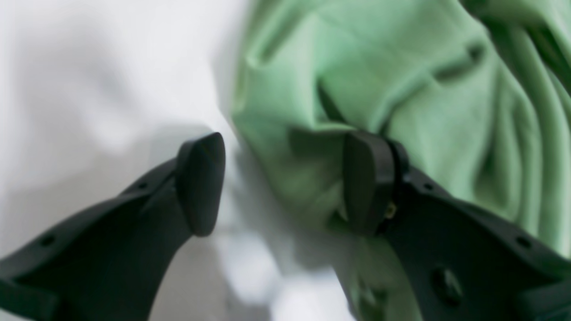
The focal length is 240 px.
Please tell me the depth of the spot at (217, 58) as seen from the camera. About 122 millimeters.
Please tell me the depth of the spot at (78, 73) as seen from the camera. About 107 millimeters.
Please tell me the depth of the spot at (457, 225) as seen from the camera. About 62 millimeters.
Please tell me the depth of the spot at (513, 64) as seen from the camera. About 132 millimeters.
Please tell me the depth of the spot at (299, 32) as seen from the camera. About 107 millimeters.
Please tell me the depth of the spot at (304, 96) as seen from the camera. About 103 millimeters.
